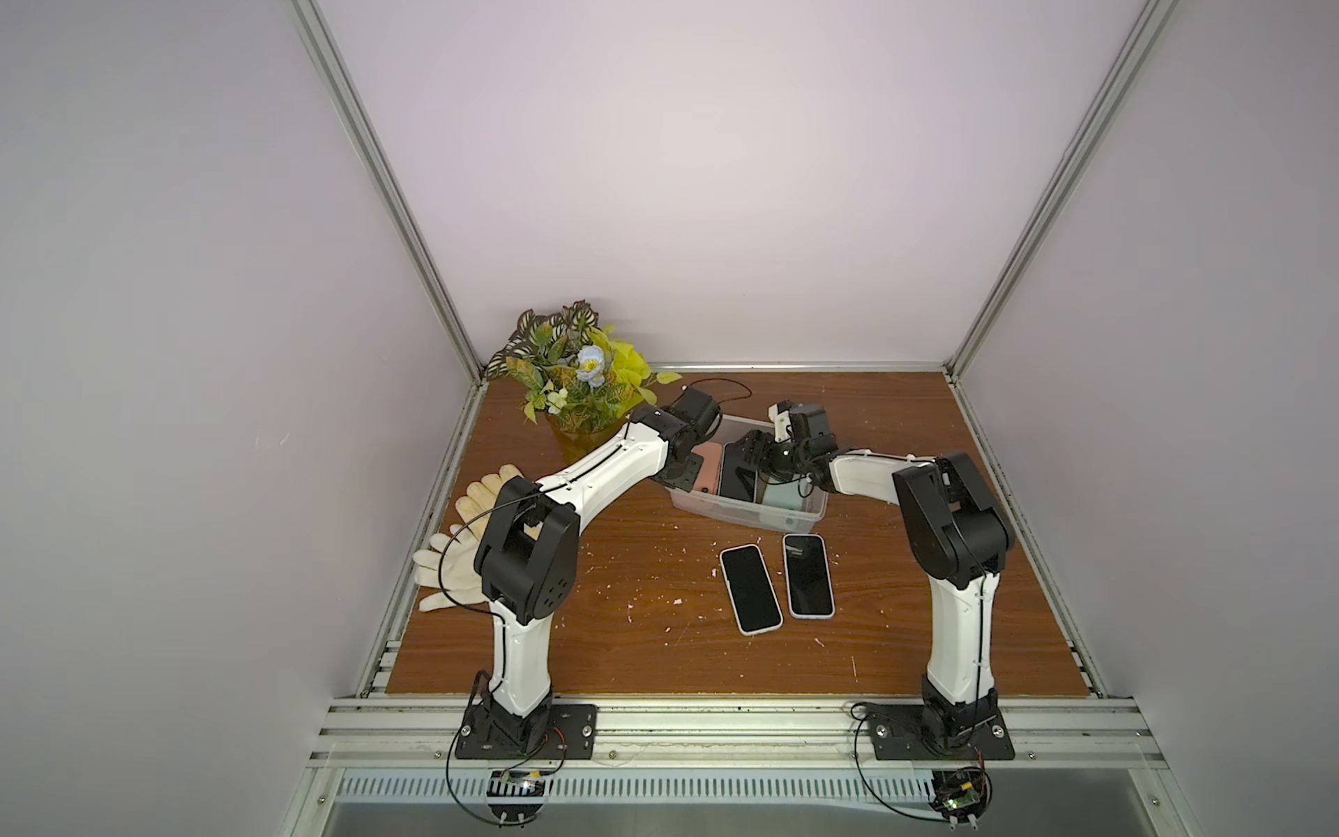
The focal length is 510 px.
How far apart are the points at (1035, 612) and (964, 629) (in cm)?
41.3
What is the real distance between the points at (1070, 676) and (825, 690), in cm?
40.3
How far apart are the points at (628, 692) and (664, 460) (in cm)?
40.3
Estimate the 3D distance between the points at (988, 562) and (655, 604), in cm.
52.9
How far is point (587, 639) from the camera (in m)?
0.848
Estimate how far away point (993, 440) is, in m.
1.153
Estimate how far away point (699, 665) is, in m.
0.816
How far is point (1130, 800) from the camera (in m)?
0.710
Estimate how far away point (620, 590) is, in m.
0.896
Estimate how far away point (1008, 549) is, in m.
0.566
